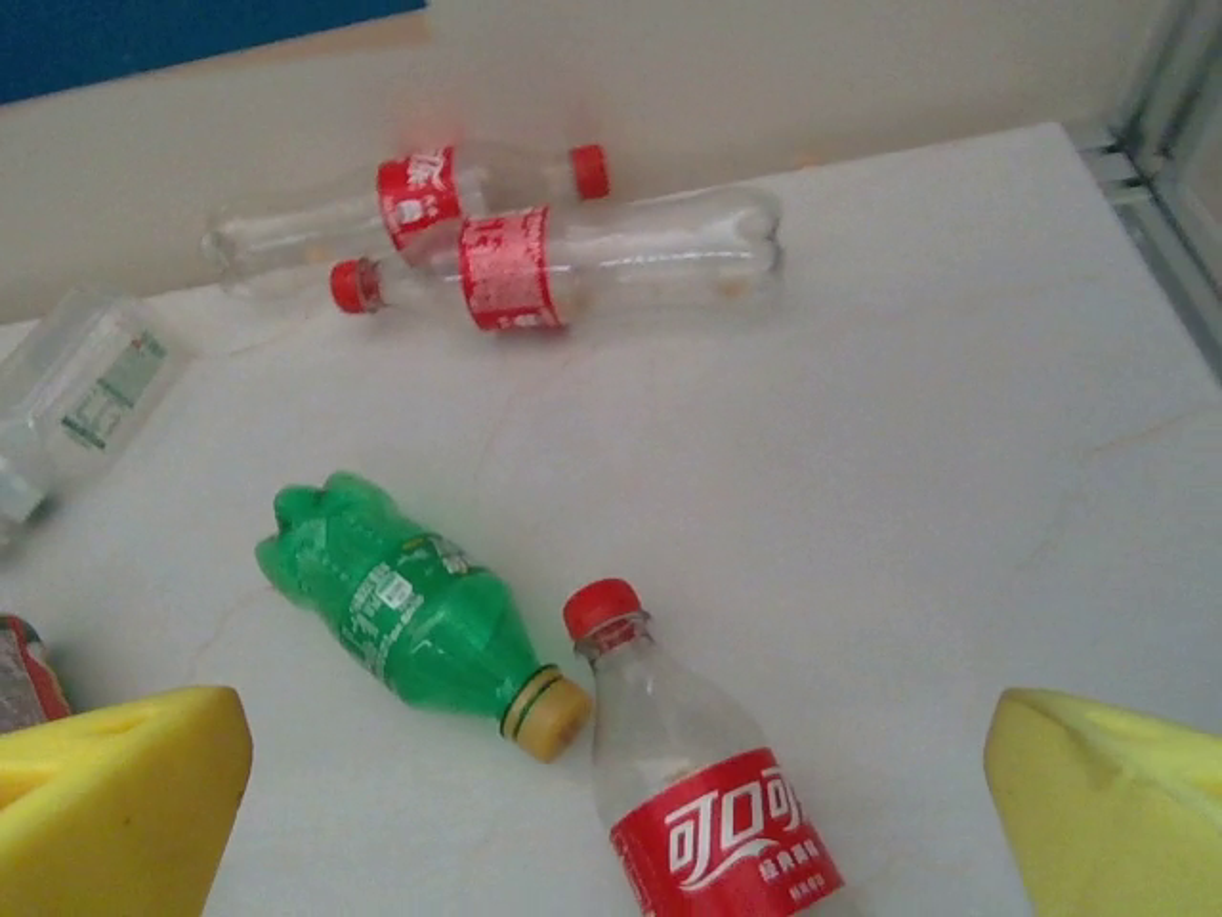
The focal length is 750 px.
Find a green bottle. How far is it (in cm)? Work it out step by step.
Pixel: (422, 616)
Edge pixels: (376, 674), (470, 561)
Span in the image = sqrt((470 - 376)^2 + (674 - 561)^2) = 147 px
True span: about 5.5 cm
Distance from the camera = focal length * true span / span in the image = 750 * 5.5 / 147 = 28.1 cm
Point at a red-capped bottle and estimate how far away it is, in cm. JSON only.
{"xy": [715, 839], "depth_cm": 22.5}
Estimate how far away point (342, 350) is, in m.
0.441
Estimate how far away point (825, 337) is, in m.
0.381
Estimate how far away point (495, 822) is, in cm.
29.2
